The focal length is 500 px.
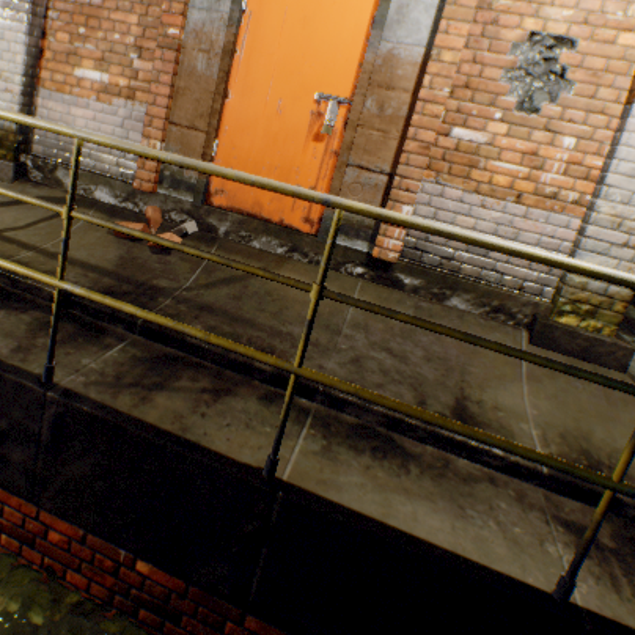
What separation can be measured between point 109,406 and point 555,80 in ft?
12.1

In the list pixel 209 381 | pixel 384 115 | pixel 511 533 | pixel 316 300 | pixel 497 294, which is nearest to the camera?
pixel 316 300

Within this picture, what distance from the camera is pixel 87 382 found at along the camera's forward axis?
2650mm

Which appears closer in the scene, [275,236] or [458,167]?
[458,167]

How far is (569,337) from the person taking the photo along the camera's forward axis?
3.93 m

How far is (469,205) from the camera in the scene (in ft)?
13.2

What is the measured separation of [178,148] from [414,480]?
322cm

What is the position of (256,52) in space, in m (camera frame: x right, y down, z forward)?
(-0.50, -2.20, 3.87)

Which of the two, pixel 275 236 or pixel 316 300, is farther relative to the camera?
pixel 275 236

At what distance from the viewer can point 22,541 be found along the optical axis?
115 inches

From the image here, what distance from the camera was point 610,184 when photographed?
365 cm

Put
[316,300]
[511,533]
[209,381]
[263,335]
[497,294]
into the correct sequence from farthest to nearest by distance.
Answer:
[497,294], [263,335], [209,381], [511,533], [316,300]

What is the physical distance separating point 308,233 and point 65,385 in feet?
7.89

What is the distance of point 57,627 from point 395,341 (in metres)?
2.76

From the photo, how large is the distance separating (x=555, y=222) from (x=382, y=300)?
54.9 inches

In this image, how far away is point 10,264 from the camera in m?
2.38

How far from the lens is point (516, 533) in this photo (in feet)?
8.61

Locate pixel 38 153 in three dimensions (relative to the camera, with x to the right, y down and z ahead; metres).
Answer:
(-2.82, -1.65, 4.58)

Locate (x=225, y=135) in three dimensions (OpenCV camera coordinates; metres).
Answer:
(-0.80, -1.59, 4.13)

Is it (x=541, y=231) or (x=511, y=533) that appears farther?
(x=541, y=231)

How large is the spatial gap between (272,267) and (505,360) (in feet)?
6.08

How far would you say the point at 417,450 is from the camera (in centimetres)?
302

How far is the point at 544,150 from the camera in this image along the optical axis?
381 centimetres
